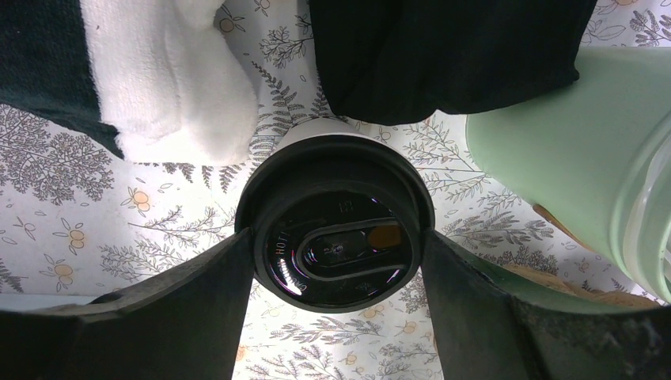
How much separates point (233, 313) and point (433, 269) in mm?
73

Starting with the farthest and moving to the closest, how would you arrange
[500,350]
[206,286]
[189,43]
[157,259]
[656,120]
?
1. [157,259]
2. [189,43]
3. [656,120]
4. [206,286]
5. [500,350]

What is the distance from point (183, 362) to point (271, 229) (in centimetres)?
5.9

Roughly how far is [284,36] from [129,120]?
0.369 feet

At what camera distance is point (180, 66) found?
0.516ft

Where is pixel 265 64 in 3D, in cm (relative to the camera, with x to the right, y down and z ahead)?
(-4.9, -8.6, 22.7)

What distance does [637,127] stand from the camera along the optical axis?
13.4cm

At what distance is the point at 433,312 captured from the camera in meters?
0.128

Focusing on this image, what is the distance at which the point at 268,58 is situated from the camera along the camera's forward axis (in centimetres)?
22.6

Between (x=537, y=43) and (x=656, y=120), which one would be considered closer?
(x=656, y=120)

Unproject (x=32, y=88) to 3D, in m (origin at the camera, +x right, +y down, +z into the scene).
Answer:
(-0.116, -0.040, 0.128)

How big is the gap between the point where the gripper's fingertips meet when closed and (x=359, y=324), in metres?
0.212

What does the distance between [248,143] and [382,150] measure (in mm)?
123

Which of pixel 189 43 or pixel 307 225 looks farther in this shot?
pixel 189 43

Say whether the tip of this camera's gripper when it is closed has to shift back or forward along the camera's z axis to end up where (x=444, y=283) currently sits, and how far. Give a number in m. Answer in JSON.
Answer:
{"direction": "back", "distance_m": 0.036}

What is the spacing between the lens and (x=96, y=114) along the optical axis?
0.147 meters

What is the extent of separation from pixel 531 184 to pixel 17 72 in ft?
0.797

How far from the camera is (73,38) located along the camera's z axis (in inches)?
4.70

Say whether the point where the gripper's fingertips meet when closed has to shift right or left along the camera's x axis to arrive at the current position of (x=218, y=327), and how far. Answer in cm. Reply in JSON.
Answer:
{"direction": "left", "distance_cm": 3.6}

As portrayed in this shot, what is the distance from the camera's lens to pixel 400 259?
5.78 inches

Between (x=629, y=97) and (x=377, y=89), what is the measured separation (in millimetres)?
117

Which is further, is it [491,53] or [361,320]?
[361,320]

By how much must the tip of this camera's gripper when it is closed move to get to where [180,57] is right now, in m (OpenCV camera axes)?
(-0.072, -0.081, 0.007)

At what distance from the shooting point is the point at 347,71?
0.211 meters

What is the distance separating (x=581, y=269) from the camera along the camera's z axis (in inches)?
13.14

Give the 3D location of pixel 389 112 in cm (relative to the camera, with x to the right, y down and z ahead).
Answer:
(3.1, -5.0, 21.0)

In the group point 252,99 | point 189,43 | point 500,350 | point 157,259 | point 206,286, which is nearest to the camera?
point 500,350
